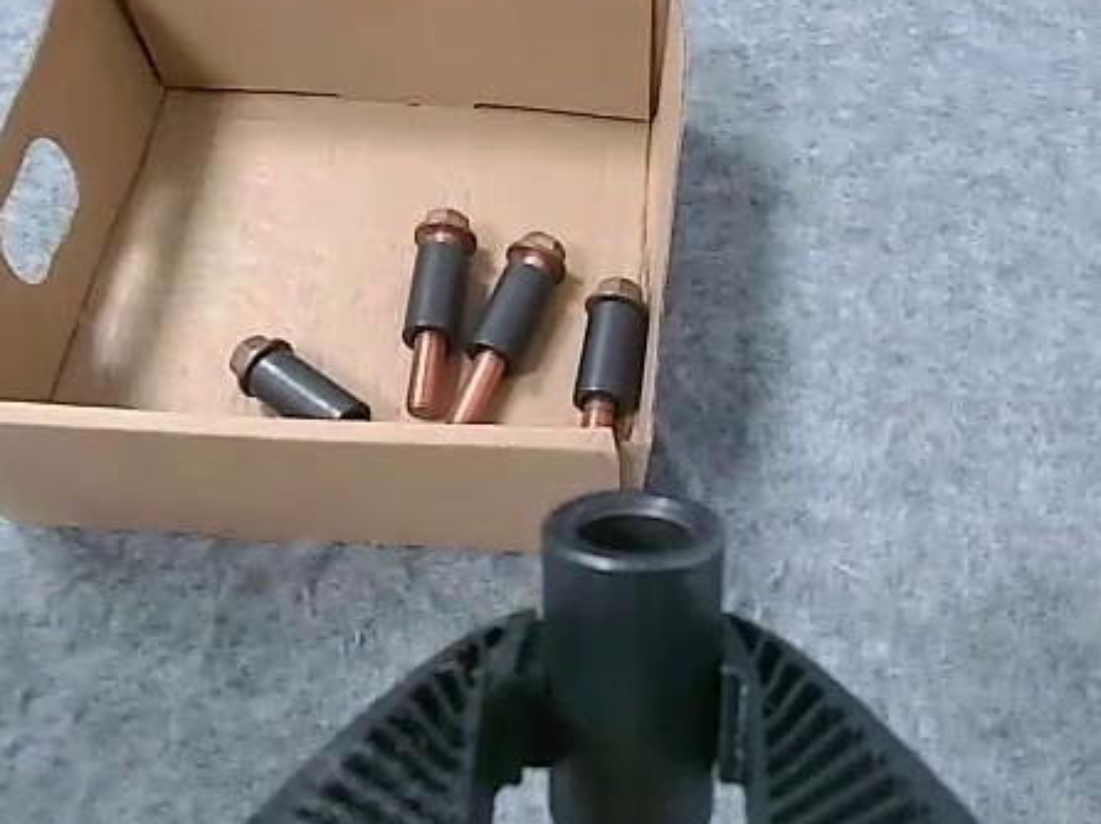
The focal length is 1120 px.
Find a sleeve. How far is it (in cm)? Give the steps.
Position in the image: (630, 630)
Edges: (544, 675), (722, 675)
Size in the image = 722 - 544 = 178 px
True size ≈ 2.0 cm
Distance = focal length × true size / size in the image = 1120 × 2.0 / 178 = 12.6 cm
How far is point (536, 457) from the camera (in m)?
0.28
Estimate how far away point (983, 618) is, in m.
0.32
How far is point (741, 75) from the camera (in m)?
0.42
